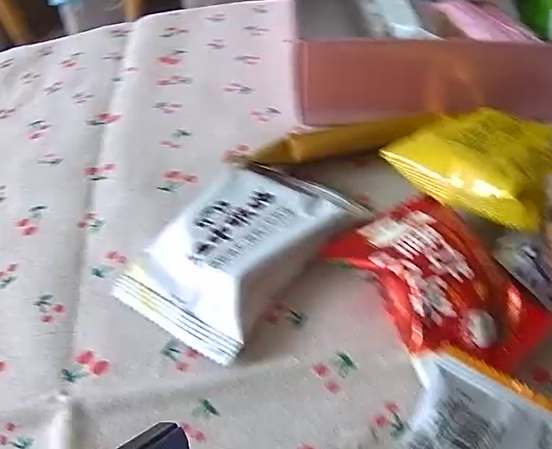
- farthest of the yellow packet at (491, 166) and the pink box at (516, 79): The pink box
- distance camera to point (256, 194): 24 cm
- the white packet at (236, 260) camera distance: 21 cm
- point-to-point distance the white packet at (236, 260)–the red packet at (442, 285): 7 cm
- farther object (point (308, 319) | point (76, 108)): Point (76, 108)
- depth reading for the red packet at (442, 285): 18 cm
